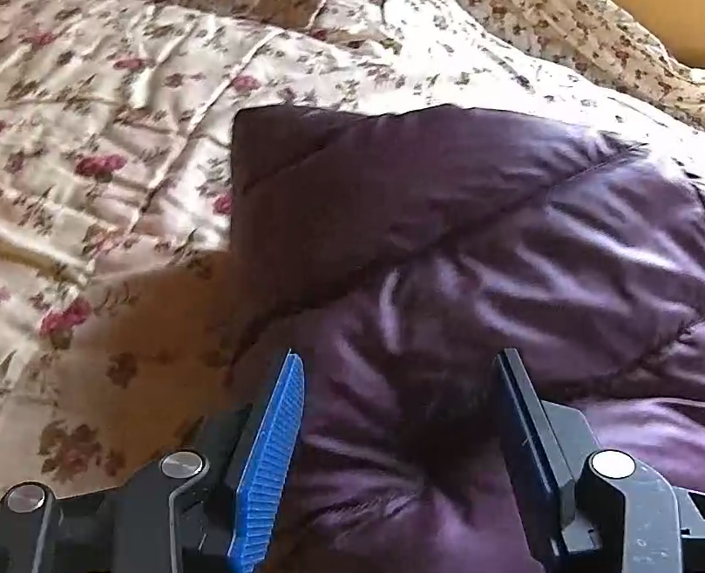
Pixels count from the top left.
What's the distance from my viewpoint to the spot at pixel (x=356, y=463) (inches)? Answer: 5.3
What depth does the camera see the spot at pixel (x=84, y=451) at (inches)? Answer: 7.4
Along the viewing direction, how far away is the spot at pixel (x=102, y=538) (inches)? Answer: 2.8
